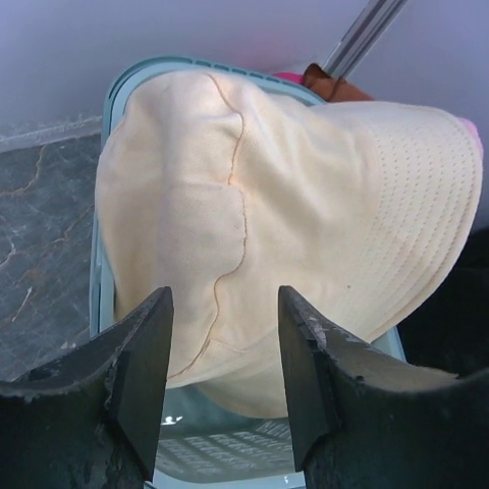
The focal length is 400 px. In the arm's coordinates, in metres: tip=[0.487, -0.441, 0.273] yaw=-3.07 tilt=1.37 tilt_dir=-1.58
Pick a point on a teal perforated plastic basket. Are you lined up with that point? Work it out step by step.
Teal perforated plastic basket: at (214, 447)
Going straight down, the gripper lands at: (189, 330)
Error right in the image ≈ 0.054 m
Error up in the image ≈ -0.051 m
Image right, in the arm's axes = (cos(yaw), sin(yaw)) = (cos(-3.07), sin(-3.07)) = (-0.997, -0.072)
Image up, in the arm's axes = (-sin(yaw), cos(yaw)) = (0.072, -0.997)
Move = error right × image right + error up × image up = 0.054 × (-0.997, -0.072) + (-0.051) × (0.072, -0.997) = (-0.058, 0.047) m
New position = tip + move = (0.487, -0.441) + (-0.058, 0.047) = (0.429, -0.394) m
Distance to move = √((-0.058)² + 0.047²) = 0.075 m
Lined up (within 0.02 m)? 0.075 ≥ 0.02, so no
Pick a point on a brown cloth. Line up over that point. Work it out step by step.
Brown cloth: at (331, 89)
Going straight down, the gripper lands at: (189, 330)
Error right in the image ≈ 0.183 m
Error up in the image ≈ 0.325 m
Image right, in the arm's axes = (cos(yaw), sin(yaw)) = (cos(-3.07), sin(-3.07)) = (-0.997, -0.072)
Image up, in the arm's axes = (-sin(yaw), cos(yaw)) = (0.072, -0.997)
Move = error right × image right + error up × image up = 0.183 × (-0.997, -0.072) + 0.325 × (0.072, -0.997) = (-0.159, -0.337) m
New position = tip + move = (0.487, -0.441) + (-0.159, -0.337) = (0.328, -0.778) m
Distance to move = √((-0.159)² + (-0.337)²) = 0.373 m
Already lined up (within 0.02 m)? 0.373 ≥ 0.02, so no
